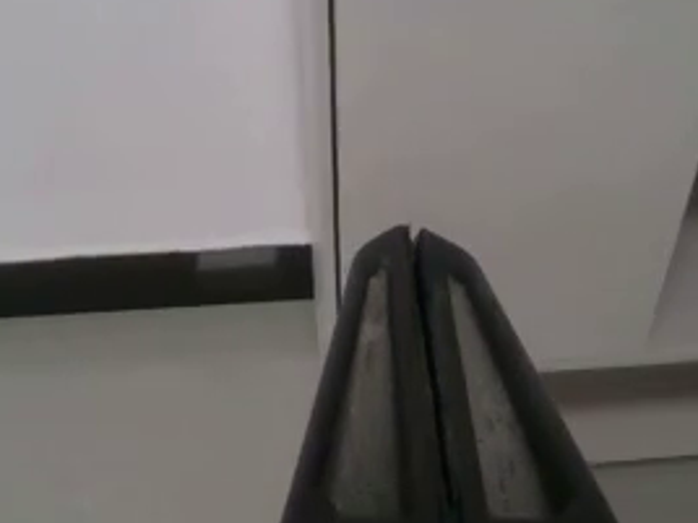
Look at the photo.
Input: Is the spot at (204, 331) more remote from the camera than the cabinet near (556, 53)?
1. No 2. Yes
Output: 2
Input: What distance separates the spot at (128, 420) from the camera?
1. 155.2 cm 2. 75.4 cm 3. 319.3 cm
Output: 2
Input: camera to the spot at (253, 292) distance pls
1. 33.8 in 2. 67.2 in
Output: 1
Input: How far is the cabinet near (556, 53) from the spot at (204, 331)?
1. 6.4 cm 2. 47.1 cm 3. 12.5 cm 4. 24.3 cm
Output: 2
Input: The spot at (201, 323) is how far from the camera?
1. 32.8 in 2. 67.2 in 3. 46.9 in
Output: 1
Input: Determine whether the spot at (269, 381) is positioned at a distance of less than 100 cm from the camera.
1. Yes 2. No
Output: 1
